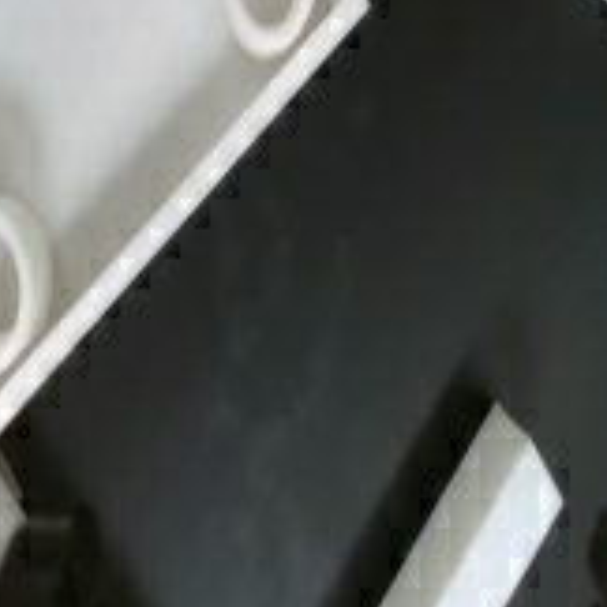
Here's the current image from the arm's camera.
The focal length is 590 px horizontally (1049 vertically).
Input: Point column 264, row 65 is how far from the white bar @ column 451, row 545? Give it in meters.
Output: 0.127 meters
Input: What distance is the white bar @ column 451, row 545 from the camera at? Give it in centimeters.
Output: Roughly 23.3 centimeters.
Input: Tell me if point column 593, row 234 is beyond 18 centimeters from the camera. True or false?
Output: True
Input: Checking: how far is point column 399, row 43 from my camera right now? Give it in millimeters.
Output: Roughly 235 millimeters.
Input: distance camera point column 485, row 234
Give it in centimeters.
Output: Estimated at 24.7 centimeters.
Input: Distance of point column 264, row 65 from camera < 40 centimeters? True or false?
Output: True
